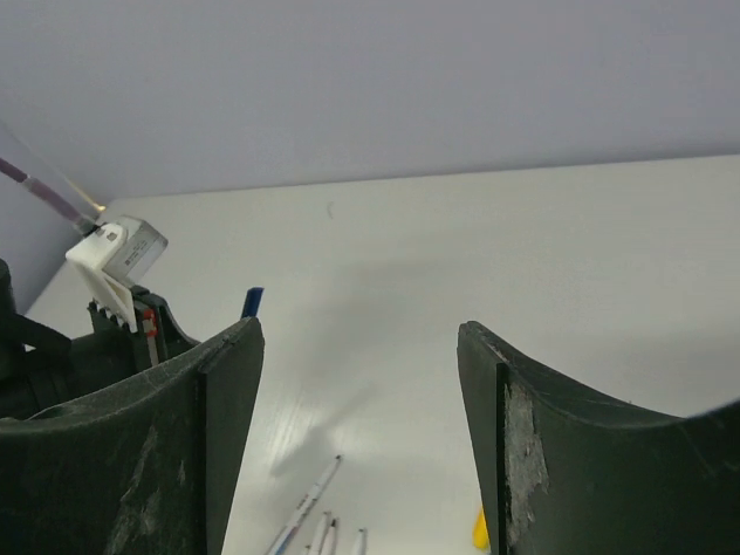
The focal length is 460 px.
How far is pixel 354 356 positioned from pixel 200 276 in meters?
0.288

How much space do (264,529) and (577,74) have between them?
0.562 meters

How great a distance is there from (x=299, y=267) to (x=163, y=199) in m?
0.364

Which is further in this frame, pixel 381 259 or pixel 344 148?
pixel 344 148

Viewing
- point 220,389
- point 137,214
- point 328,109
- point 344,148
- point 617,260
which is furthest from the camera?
point 137,214

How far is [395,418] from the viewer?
448mm

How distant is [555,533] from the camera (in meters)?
0.074

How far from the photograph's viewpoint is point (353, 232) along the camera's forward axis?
62.4 cm

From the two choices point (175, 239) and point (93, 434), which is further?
point (175, 239)

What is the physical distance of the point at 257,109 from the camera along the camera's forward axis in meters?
0.629

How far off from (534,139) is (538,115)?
0.036 metres

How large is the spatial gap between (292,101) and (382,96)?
123 mm

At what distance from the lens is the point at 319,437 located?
46.0cm

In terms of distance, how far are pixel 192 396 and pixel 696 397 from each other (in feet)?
1.410

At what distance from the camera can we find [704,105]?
1.614ft

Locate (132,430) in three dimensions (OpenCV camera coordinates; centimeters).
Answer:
(-3.6, 2.3, 6.9)

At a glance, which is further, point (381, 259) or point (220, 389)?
point (381, 259)

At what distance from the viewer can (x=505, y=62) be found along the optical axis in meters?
0.503

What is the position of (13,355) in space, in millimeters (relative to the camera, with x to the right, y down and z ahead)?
(-202, 44, 262)

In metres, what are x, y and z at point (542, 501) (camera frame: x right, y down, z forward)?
(0.029, 0.037, 0.076)

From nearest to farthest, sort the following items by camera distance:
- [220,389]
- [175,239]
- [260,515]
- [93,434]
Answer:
1. [93,434]
2. [220,389]
3. [260,515]
4. [175,239]

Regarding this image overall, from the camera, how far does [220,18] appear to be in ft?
1.743

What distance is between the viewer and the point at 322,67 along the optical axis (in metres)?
0.556
